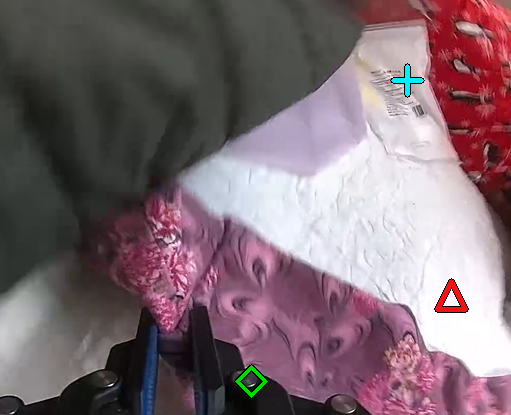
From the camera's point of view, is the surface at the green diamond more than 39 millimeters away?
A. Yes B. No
A

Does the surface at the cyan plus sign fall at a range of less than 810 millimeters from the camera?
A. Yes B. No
A

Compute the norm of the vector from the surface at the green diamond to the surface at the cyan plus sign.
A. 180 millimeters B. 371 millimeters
B

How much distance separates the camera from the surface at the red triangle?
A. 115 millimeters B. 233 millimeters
B

